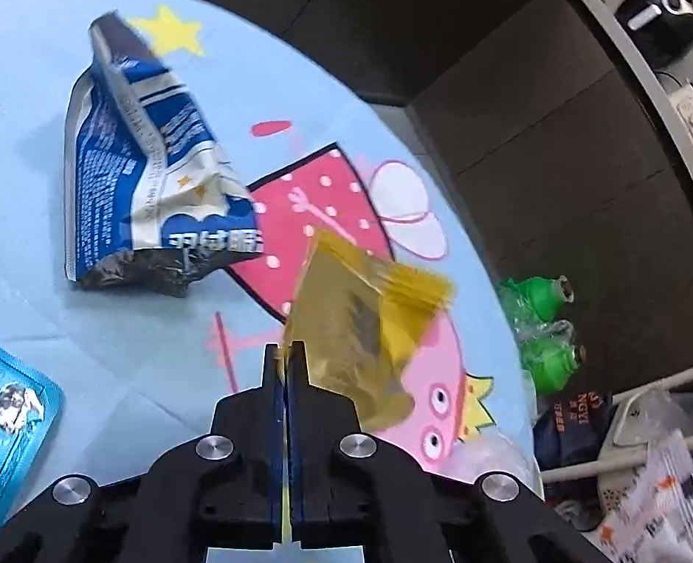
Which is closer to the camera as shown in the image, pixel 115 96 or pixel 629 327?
pixel 115 96

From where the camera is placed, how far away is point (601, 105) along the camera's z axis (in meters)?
1.074

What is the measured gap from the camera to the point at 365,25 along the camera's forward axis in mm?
989

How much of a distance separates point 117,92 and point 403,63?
49.70 inches

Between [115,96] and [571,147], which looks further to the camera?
[571,147]

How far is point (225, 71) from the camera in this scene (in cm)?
25.2

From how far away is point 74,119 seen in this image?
16.2cm

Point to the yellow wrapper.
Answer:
[361,324]

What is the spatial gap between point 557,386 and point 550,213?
557 mm

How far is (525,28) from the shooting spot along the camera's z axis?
1155 mm

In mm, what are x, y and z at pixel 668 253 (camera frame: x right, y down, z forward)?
(909, -59, 1034)

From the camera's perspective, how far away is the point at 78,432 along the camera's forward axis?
141 mm

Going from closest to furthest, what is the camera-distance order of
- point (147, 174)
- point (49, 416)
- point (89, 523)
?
point (89, 523), point (49, 416), point (147, 174)

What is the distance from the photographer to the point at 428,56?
1251 millimetres

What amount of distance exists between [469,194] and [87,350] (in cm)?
144.0

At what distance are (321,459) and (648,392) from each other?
1.178 metres

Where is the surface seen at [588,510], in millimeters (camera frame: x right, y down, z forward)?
(605, 555, 887)

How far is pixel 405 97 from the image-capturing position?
1.475 m
